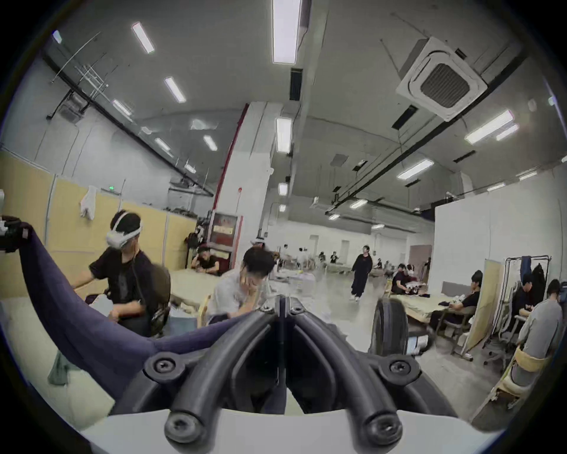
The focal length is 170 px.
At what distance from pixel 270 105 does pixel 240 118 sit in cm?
100.4

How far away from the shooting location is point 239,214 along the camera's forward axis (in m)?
3.67

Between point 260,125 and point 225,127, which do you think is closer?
point 260,125

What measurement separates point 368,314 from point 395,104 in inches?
213.72

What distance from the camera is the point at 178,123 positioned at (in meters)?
4.78

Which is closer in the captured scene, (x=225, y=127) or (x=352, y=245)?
(x=225, y=127)

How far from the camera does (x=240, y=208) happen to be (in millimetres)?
3877

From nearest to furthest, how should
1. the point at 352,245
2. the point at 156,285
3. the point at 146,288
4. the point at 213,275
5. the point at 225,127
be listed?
the point at 146,288 → the point at 156,285 → the point at 213,275 → the point at 225,127 → the point at 352,245

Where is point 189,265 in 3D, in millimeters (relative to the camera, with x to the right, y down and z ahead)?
(-1783, 719, 2813)

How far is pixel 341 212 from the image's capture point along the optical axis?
29.423ft

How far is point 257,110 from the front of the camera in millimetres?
4158

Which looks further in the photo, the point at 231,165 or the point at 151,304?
the point at 231,165

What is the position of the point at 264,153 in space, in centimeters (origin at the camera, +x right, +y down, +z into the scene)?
(-48.2, -188.4, 401.8)

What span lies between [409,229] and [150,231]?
11586 mm

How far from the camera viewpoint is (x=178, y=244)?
107.54 inches

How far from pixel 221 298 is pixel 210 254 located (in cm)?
220.5

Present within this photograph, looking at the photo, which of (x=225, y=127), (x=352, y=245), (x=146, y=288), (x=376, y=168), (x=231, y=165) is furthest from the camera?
(x=352, y=245)

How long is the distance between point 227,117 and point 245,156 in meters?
2.27

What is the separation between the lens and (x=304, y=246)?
8963 millimetres

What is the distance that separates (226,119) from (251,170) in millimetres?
2691

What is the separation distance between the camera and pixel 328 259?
8829mm

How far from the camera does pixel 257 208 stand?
3.90 meters

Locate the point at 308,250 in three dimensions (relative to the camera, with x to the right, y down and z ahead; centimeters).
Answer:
(133.8, 123.3, 892.0)
